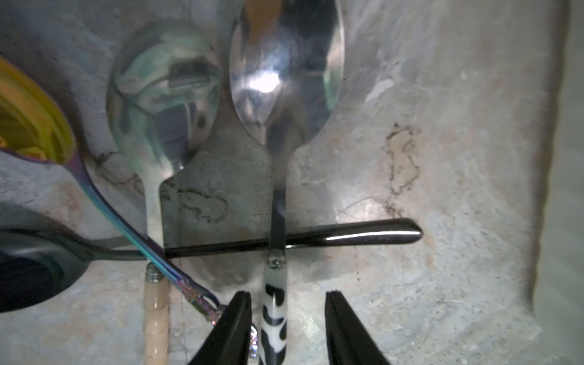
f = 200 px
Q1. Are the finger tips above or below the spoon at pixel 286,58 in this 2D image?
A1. below

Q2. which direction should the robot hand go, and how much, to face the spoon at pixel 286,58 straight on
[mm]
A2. left: 1 and up: 93

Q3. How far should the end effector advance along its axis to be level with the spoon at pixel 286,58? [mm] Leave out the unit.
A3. 23

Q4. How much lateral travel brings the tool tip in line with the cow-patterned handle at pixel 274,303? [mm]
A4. left: 6

